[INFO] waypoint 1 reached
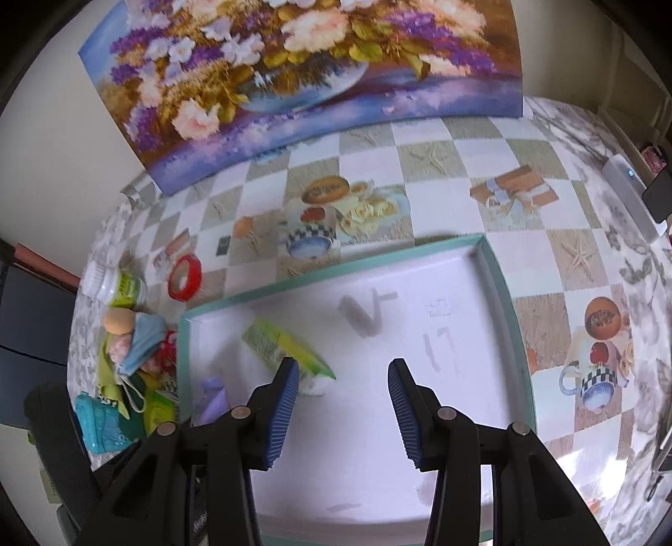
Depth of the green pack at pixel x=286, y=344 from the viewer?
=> 16.9 cm
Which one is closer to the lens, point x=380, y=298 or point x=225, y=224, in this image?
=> point x=380, y=298
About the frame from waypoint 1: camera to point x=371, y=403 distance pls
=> 18.2 cm
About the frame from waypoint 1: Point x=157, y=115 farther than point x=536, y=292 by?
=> 6.8 cm
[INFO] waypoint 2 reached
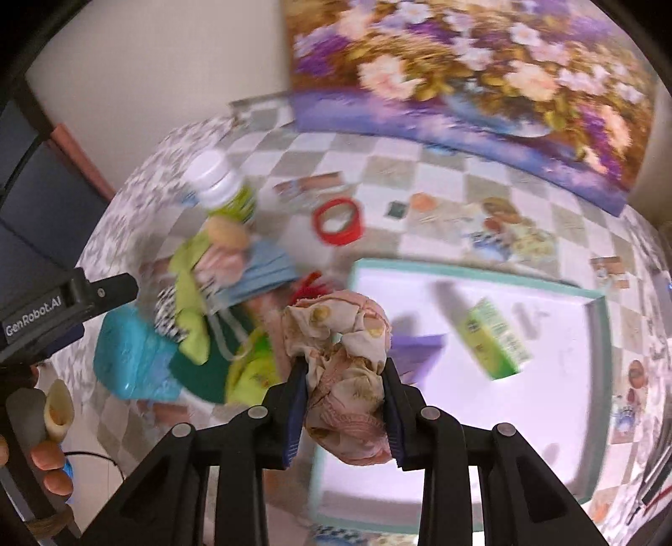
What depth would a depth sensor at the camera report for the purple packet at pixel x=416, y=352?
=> 18.6 cm
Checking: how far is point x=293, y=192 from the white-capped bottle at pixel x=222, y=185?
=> 10.3 cm
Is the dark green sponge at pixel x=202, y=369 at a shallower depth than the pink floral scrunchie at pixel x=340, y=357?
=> no
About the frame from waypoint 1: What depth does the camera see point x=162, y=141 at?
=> 27.9 cm
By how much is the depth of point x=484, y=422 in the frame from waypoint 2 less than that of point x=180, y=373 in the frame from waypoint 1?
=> 3.0 cm
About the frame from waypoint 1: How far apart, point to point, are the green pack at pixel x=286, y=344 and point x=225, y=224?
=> 20.2 cm
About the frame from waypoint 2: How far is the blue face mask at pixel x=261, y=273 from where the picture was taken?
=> 23.1 cm
